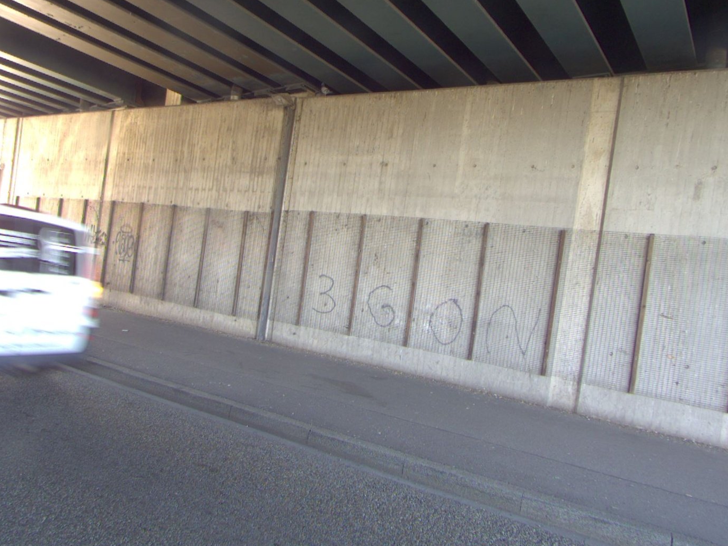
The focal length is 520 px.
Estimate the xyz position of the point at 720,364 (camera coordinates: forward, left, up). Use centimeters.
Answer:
(661, -431, -108)

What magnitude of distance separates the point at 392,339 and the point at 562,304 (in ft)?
8.61

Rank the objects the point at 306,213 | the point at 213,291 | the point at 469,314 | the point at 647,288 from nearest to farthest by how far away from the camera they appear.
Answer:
the point at 647,288 → the point at 469,314 → the point at 306,213 → the point at 213,291

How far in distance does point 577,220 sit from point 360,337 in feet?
12.3

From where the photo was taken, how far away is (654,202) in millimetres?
7078

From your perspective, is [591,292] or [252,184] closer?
[591,292]

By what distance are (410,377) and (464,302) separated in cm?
140

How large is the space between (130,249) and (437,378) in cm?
771

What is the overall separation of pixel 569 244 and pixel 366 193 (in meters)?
3.36

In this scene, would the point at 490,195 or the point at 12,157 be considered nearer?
the point at 490,195

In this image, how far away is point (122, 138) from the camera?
1221 cm

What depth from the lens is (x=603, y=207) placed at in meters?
7.37

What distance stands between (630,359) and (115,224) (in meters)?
10.9

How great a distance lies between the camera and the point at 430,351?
8.27 meters

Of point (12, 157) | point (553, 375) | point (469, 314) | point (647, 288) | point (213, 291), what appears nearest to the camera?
point (647, 288)

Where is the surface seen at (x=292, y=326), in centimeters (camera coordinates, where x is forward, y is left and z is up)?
(952, 132, -95)

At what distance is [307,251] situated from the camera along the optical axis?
9.44 meters

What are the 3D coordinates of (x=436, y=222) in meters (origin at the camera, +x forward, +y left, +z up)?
(8.39, -1.14, 0.77)

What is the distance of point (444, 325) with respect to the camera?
8205mm

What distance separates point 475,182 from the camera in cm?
818

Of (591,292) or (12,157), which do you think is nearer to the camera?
(591,292)

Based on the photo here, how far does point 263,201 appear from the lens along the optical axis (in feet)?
32.9

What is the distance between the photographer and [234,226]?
1034cm
